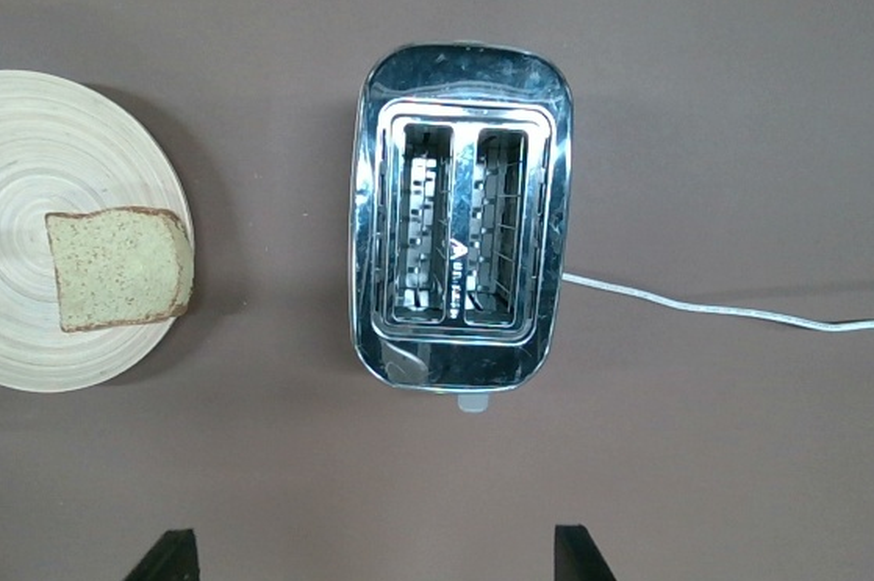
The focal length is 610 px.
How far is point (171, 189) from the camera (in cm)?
56.7
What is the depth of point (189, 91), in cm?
58.2
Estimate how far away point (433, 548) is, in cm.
67.2
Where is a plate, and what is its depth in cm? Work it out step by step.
Location: (14, 147)
Edge pixels: (52, 77), (52, 391)
Apparent size = 391 − 77 = 314 px
Real size ≈ 29.8 cm
Depth = focal length × real size / apparent size = 610 × 29.8 / 314 = 57.9 cm
